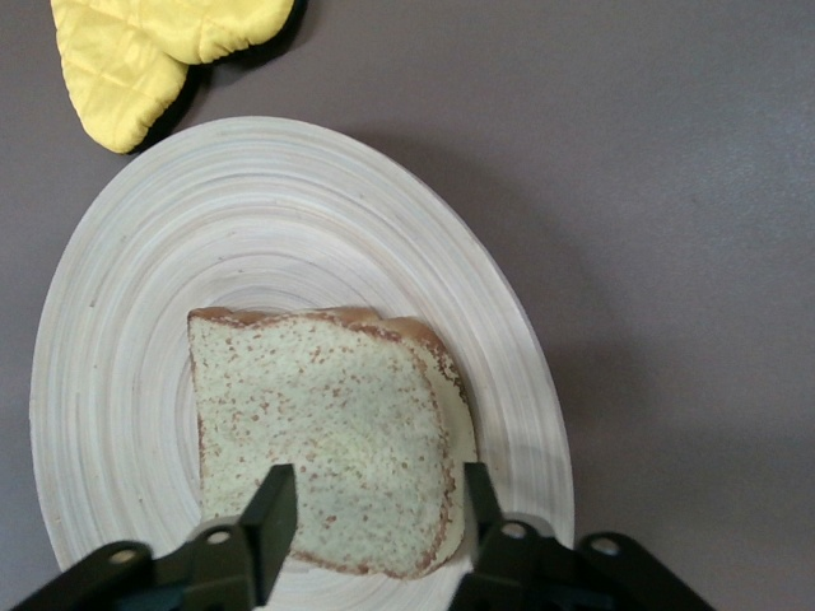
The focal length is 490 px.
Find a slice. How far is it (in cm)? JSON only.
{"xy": [344, 393], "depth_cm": 20.1}
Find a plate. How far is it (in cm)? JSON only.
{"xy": [264, 213], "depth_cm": 22.6}
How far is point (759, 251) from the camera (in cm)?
17.1
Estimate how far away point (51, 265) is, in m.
0.34
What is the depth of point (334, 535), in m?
0.20
